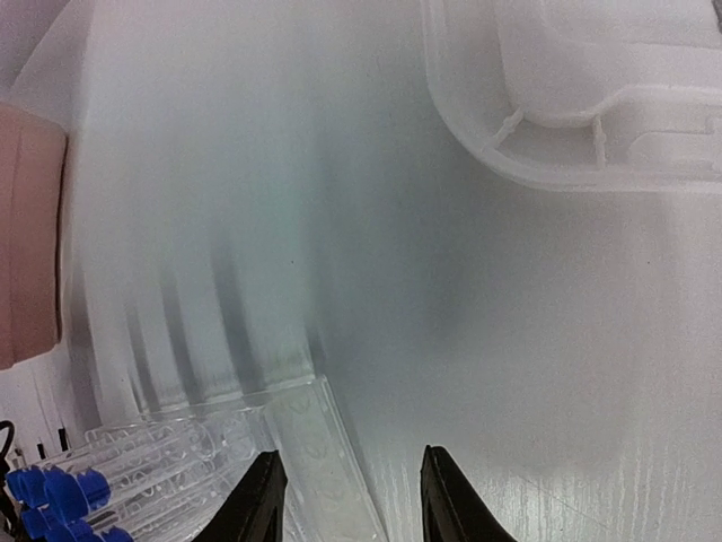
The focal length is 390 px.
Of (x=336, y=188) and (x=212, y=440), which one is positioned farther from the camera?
(x=212, y=440)

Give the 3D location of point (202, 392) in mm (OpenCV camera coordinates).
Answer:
(-67, 54, 159)

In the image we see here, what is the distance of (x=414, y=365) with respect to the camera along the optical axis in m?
0.116

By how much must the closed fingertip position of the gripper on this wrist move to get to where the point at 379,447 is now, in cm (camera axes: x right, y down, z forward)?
(1.0, 0.8, 2.9)

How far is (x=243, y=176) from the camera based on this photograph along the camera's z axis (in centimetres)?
14.2

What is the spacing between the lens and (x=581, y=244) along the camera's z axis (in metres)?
0.093

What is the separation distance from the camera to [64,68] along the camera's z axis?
0.231 m

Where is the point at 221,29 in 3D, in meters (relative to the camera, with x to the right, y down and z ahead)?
(-0.060, -0.110, 0.147)

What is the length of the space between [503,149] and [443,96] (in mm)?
26

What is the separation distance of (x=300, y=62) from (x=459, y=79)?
0.061m

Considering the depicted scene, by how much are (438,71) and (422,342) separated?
84 mm

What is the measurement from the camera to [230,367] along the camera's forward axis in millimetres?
150

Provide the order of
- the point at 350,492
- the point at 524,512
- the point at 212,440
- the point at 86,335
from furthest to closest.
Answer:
the point at 86,335
the point at 212,440
the point at 350,492
the point at 524,512

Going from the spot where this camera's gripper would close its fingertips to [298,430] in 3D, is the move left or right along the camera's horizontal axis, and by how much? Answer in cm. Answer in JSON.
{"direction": "left", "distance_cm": 2.0}

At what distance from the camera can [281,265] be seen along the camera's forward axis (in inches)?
5.35

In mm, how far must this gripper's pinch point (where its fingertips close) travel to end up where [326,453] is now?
42

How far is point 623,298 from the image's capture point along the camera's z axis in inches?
3.48

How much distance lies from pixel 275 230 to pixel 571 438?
0.120 m

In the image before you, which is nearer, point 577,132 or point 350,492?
point 577,132

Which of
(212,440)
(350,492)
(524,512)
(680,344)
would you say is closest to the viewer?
(680,344)

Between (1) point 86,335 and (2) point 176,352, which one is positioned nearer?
(2) point 176,352

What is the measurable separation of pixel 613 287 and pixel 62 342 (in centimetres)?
32.4

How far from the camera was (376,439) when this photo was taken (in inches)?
4.83

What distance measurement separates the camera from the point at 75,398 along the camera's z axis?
0.748ft

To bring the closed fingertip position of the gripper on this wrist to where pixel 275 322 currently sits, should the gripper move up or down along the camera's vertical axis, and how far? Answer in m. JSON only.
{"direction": "up", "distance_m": 0.034}

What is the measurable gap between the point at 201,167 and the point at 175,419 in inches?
4.76

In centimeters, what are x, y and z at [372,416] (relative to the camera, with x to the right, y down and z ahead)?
(0.7, 4.8, 12.3)
